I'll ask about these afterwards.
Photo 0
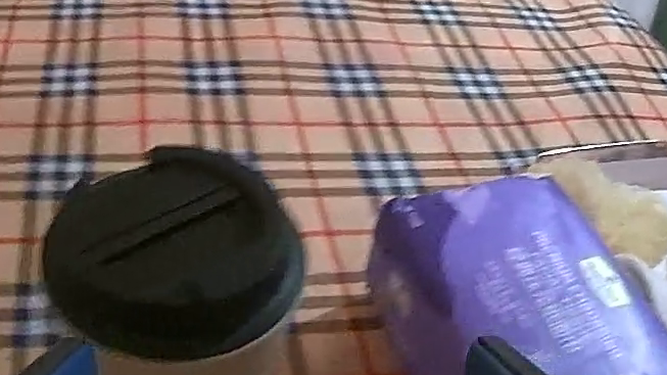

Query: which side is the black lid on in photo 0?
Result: left
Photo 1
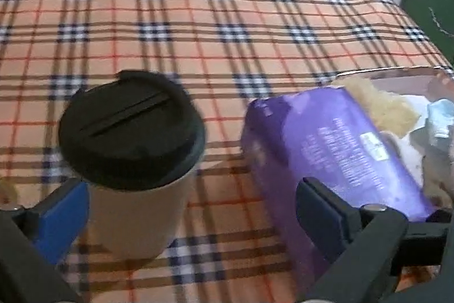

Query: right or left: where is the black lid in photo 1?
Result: left
